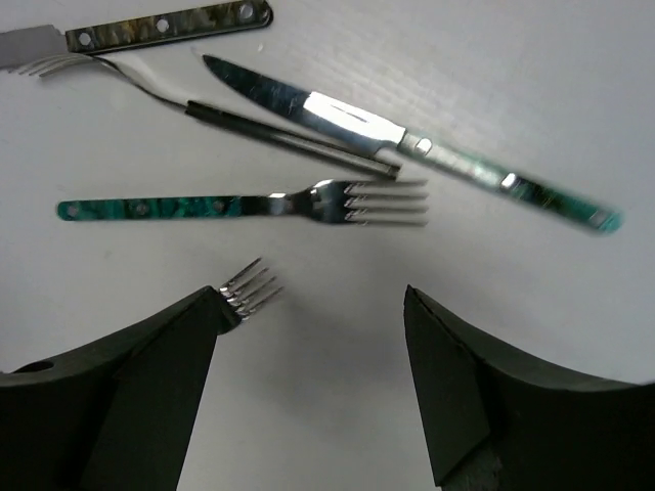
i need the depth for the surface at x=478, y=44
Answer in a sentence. From the viewpoint of this photo, the surface at x=478, y=44 is 19.5 cm away.
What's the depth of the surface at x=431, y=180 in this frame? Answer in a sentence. From the lens, the surface at x=431, y=180 is about 21.0 cm away.
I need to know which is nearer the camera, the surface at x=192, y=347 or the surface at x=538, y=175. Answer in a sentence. Of the surface at x=192, y=347 and the surface at x=538, y=175, nearest the camera position is the surface at x=192, y=347.
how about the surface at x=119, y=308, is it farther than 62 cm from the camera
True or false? False
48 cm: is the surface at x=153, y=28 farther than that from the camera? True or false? False
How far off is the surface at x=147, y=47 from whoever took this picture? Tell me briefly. The surface at x=147, y=47 sits 21.7 cm from the camera.
